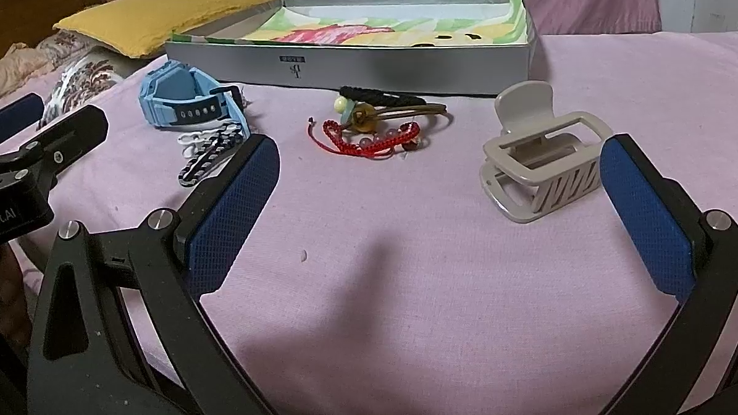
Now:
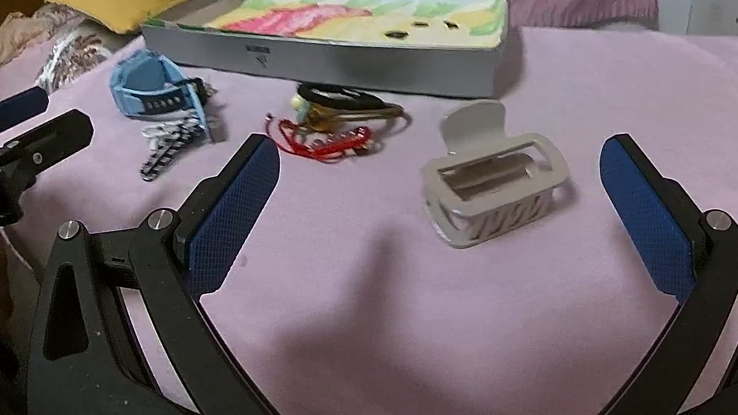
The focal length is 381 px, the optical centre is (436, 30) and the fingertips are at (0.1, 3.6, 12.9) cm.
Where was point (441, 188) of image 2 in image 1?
[506, 160]
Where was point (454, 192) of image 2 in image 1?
[519, 162]
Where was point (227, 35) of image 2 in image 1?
[260, 46]
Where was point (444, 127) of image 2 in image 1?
[499, 107]
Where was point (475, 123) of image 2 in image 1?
[526, 103]
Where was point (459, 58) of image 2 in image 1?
[495, 56]
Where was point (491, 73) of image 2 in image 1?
[525, 70]
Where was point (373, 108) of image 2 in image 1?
[417, 106]
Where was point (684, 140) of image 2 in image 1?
[703, 118]
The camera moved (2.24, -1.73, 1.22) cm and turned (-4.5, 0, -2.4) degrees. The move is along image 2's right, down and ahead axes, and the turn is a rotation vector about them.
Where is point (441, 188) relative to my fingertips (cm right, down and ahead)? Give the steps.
Match in image 1: (506, 160)
Lens distortion: small
Without the rotation = (506, 160) rotated by (4.5, 0, 2.4) degrees = (500, 130)
Parallax in x = 500 - 441 = 59 px
Pixels from centre = 500 - 436 = 64 px
Depth = (focal length * move right - pixels from centre * move ahead) / parallax = (381 * 2.24 - 64 * 1.22) / 59 = (853.44 - 78.08) / 59 = 775.36 / 59 = 13.1 cm
Right of the camera ≈ 0.2 cm
Down from the camera ≈ 5.8 cm
From the fingertips = (right, down, depth) - fingertips = (0.2, 5.8, 13.1) - (0.1, 3.6, 12.9) = (0.1, 2.2, 0.2) cm
Between the fingers? no
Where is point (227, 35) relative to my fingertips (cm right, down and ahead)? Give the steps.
Match in image 1: (260, 46)
Lens distortion: too large to triangulate
Depth by eye ≈ 25.1 cm
Right of the camera ≈ -15.5 cm
Down from the camera ≈ 0.4 cm
From the fingertips = (right, down, depth) - fingertips = (-15.5, 0.4, 25.1) - (0.1, 3.6, 12.9) = (-15.6, -3.2, 12.2) cm
Between the fingers? no
